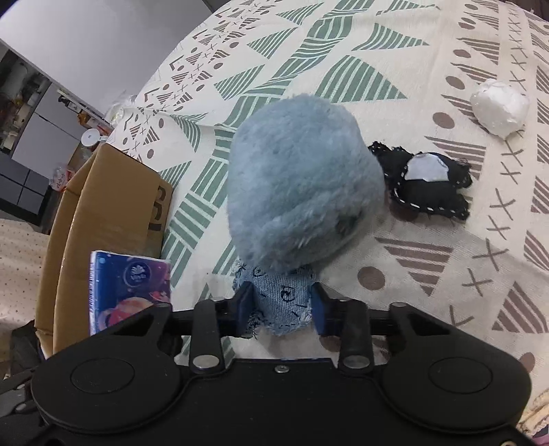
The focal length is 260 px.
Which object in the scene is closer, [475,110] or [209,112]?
[475,110]

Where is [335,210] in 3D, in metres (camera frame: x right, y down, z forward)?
(0.020, -0.006, 0.095)

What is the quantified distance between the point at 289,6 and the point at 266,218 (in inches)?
15.64

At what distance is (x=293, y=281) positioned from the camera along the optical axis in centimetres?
12.7

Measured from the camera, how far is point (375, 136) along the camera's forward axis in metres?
0.16

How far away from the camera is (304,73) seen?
208 mm

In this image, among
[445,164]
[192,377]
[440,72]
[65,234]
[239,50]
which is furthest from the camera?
[239,50]

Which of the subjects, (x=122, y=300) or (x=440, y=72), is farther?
(x=440, y=72)

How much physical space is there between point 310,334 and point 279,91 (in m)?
0.20

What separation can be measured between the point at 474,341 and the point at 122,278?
6.09 inches

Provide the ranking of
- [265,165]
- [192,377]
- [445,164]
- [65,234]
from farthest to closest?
[65,234]
[445,164]
[265,165]
[192,377]

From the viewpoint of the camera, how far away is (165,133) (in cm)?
29.6

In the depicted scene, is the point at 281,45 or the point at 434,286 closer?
the point at 434,286

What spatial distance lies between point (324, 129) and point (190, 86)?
33.4 cm

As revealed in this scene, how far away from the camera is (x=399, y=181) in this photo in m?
0.12

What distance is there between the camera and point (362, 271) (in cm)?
14.5

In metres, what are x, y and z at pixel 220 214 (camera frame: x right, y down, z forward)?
(-0.050, -0.009, 0.205)

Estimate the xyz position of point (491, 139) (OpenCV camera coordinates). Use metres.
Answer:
(0.150, -0.061, 0.129)

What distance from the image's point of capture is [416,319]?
76 mm

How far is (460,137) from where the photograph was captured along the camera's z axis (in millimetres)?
140

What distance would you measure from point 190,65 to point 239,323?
1.451 ft

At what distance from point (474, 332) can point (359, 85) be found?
19.2cm

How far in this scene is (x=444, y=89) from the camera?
0.495ft
